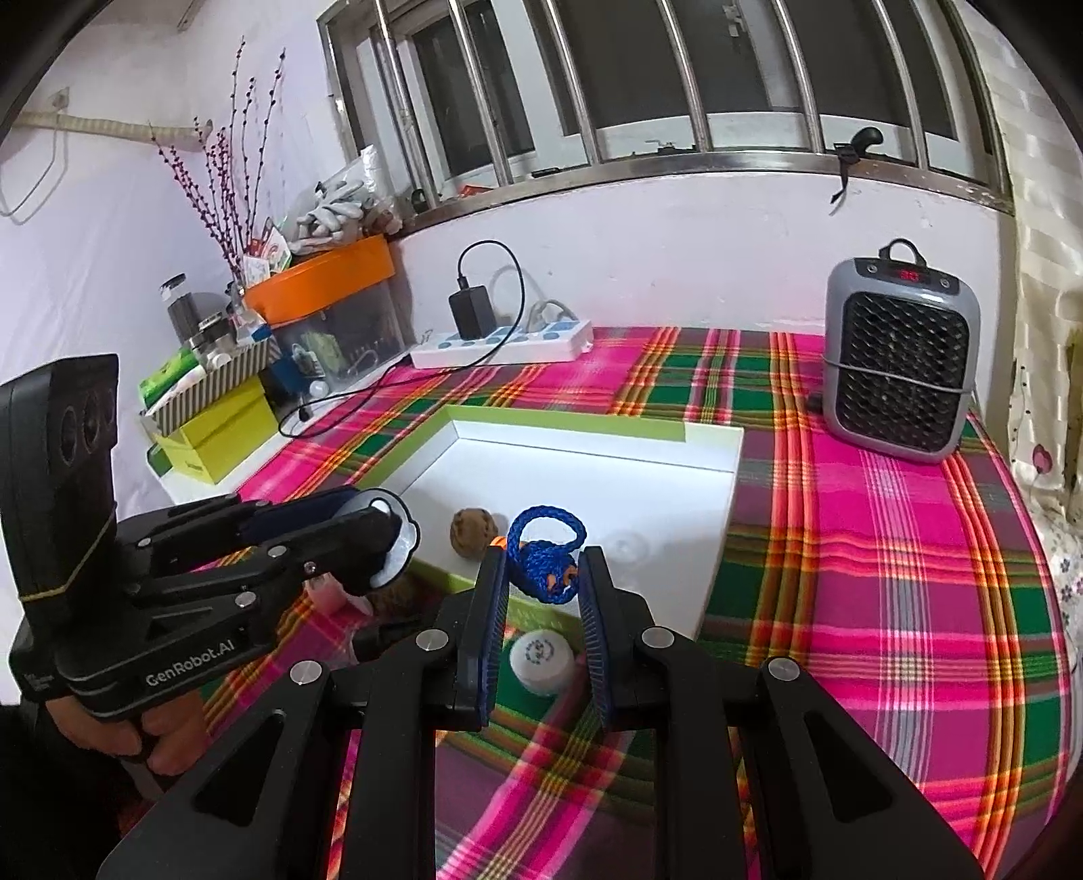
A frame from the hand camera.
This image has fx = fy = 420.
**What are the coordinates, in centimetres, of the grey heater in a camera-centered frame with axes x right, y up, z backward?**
(22.3, 4.2, -19.7)

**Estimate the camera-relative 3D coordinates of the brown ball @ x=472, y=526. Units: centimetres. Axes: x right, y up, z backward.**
(-3.8, -4.2, -23.4)

